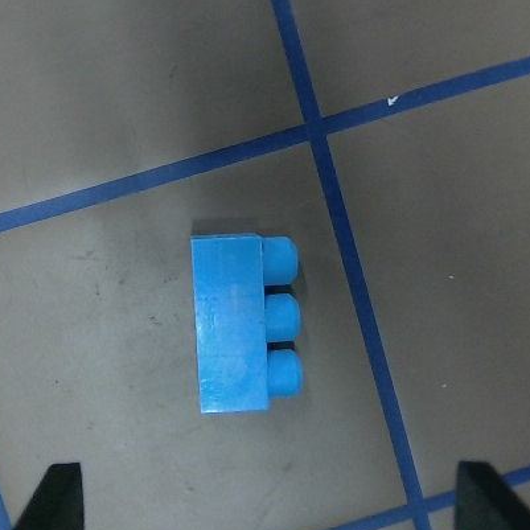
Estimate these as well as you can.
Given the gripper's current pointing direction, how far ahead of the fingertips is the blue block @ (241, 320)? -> Something like 0.168 meters.
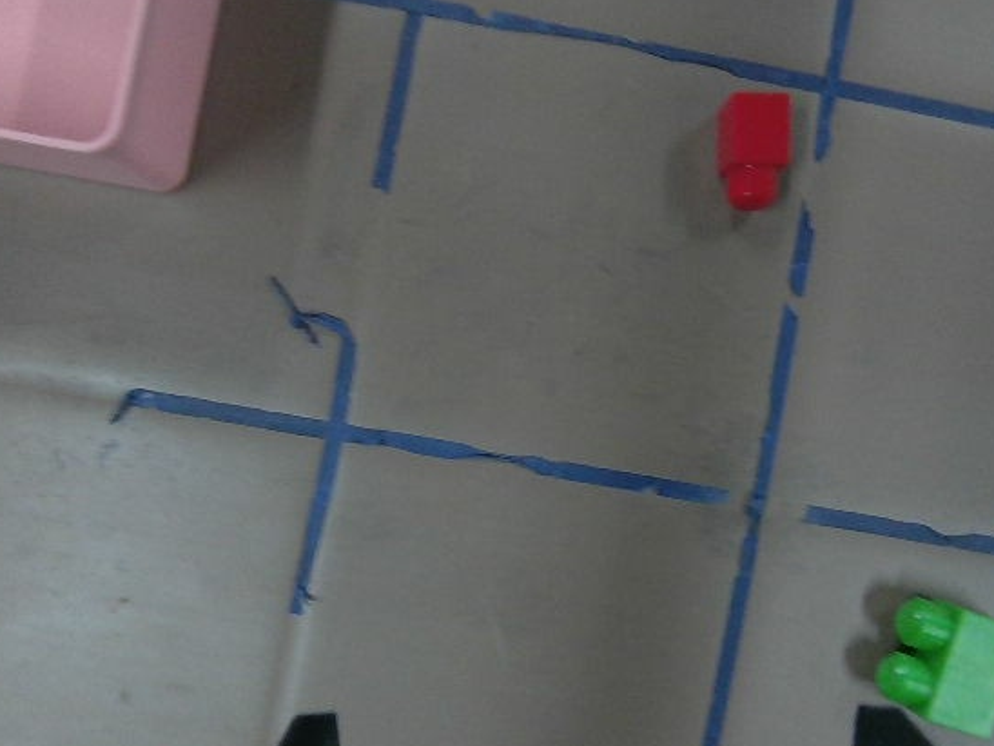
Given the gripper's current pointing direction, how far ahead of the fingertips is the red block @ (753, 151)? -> Something like 0.303 meters.
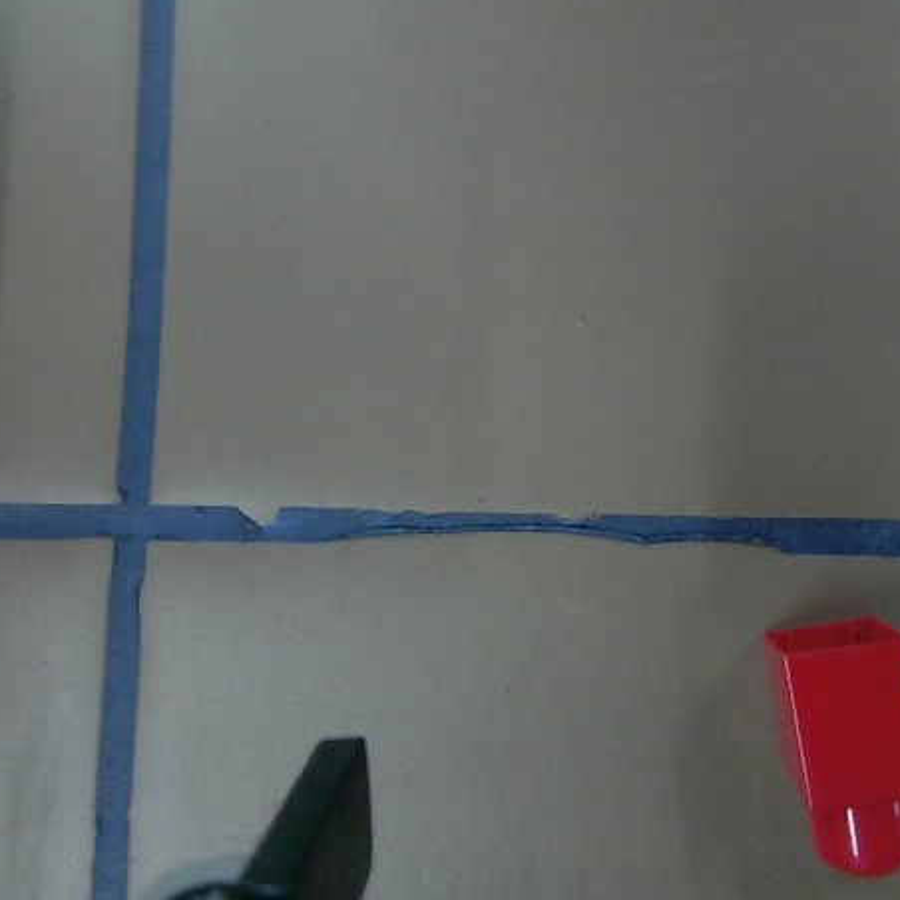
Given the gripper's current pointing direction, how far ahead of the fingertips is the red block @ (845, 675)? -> Something like 0.060 meters.
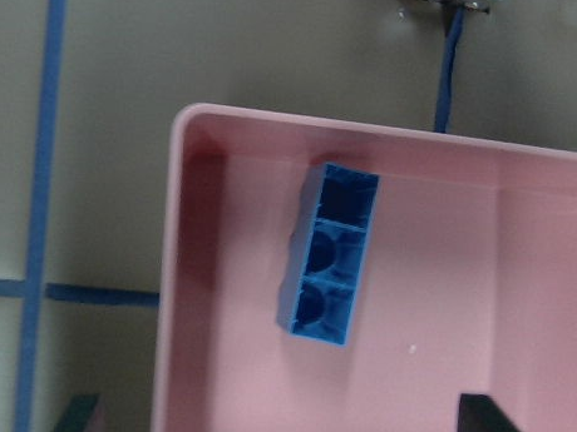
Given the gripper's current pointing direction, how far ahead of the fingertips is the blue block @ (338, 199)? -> Something like 0.178 meters.
